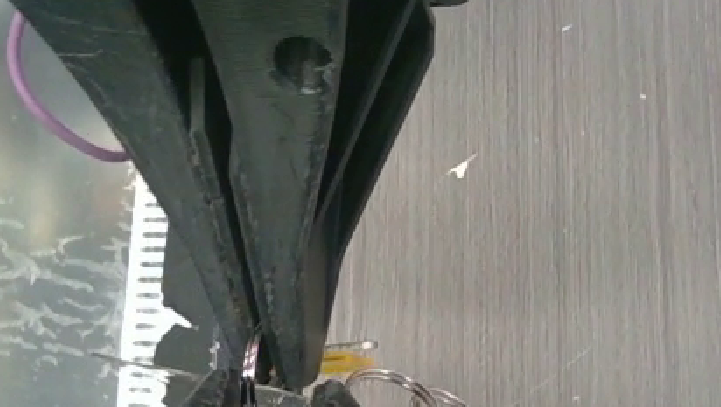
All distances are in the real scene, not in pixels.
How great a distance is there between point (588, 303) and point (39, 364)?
0.38 metres

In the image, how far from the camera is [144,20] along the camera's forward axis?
98mm

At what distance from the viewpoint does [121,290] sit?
0.52 metres

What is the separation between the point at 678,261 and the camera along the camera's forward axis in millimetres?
497

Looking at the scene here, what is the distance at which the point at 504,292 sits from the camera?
50.0cm

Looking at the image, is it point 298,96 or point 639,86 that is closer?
point 298,96

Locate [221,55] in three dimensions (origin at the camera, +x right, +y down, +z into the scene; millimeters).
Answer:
(-19, -20, 102)

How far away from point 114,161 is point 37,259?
0.297ft

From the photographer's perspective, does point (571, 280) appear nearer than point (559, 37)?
Yes

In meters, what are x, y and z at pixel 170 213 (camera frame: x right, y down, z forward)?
(-0.033, 0.002, 0.128)

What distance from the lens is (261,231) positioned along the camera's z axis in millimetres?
125

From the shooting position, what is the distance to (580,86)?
1.752 feet

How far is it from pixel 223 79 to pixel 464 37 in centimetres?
46.4

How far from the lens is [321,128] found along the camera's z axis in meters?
0.11

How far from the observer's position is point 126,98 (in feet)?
0.36

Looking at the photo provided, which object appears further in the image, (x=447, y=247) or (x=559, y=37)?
(x=559, y=37)

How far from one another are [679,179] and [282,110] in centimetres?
45.7

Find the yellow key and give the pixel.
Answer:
(347, 346)
